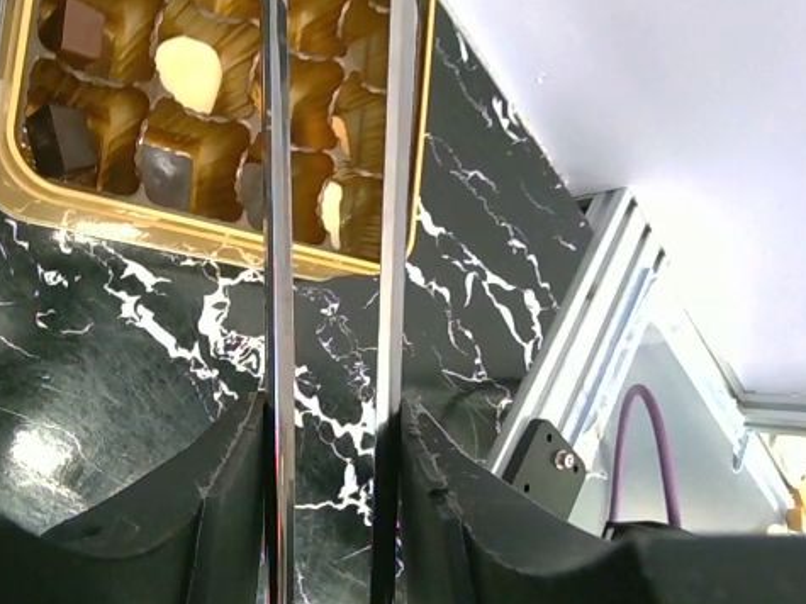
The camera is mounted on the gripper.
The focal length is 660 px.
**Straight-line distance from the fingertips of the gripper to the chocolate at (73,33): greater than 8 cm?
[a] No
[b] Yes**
b

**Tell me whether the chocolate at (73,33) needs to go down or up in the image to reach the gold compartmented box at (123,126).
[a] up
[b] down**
b

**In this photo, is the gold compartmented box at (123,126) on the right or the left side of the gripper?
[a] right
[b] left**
b

